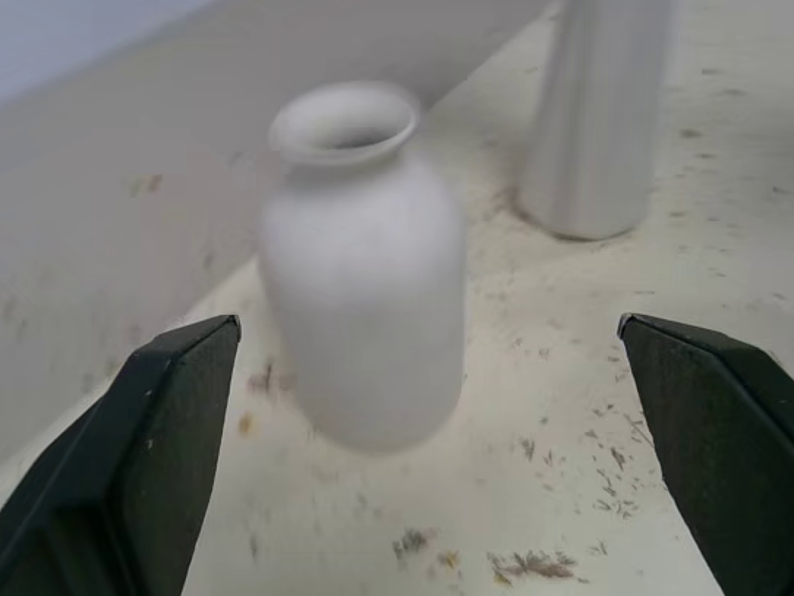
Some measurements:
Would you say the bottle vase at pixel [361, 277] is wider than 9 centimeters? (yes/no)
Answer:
No
